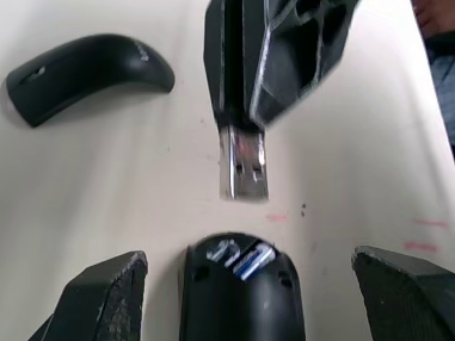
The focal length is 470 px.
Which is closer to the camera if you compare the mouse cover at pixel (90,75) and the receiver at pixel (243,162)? The receiver
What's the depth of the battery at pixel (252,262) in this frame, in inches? 8.9 in
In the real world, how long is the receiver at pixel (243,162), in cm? 1.4 cm
